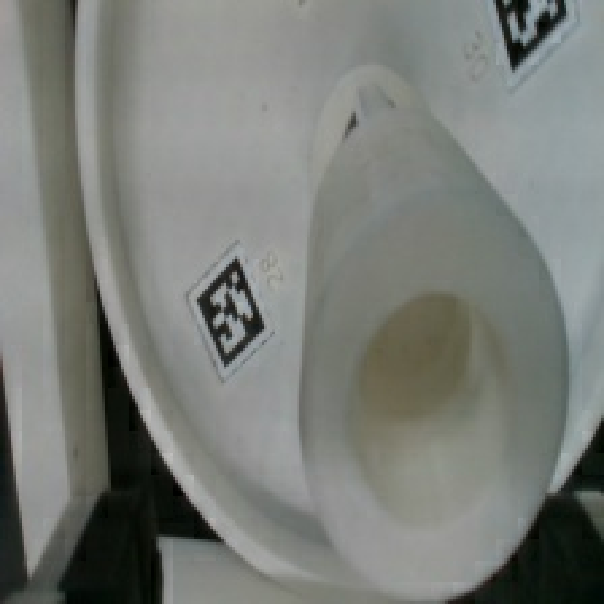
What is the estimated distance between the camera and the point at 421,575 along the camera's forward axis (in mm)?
78

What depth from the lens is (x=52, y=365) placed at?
156mm

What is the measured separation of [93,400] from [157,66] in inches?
3.16

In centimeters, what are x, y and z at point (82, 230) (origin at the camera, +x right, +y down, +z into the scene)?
(-8.5, -1.4, 16.3)

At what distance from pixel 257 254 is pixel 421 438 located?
4.05 inches

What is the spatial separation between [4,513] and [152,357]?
0.307 ft

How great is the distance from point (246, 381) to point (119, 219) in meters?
0.062

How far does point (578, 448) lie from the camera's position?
0.170 m

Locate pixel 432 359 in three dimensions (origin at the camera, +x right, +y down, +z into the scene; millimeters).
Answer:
(25, 7, 84)

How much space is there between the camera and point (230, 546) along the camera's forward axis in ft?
0.612

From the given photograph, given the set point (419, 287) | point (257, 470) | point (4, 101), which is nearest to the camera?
point (419, 287)

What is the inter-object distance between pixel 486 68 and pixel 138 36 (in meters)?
0.126

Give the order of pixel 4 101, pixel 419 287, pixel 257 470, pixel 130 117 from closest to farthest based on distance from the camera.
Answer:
pixel 419 287 < pixel 4 101 < pixel 130 117 < pixel 257 470

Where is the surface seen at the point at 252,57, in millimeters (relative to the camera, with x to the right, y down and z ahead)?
(-20, -49, 156)

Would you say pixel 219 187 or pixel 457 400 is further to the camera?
pixel 219 187

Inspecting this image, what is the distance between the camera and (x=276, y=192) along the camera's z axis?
6.54 inches

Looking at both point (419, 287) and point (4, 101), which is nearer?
point (419, 287)

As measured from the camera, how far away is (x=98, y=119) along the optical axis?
0.156m

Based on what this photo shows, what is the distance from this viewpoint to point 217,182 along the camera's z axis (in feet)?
0.544

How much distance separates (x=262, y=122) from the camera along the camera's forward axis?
0.161 metres

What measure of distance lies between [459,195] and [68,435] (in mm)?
155

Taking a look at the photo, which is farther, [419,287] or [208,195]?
[208,195]

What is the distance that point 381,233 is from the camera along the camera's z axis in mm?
69
